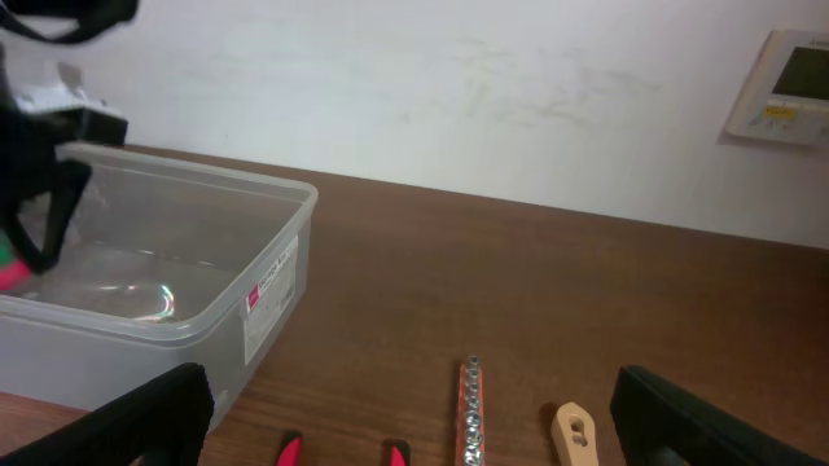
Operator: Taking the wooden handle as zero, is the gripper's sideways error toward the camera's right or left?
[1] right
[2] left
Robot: [2]
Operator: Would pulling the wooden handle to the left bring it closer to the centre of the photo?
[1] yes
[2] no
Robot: [1]
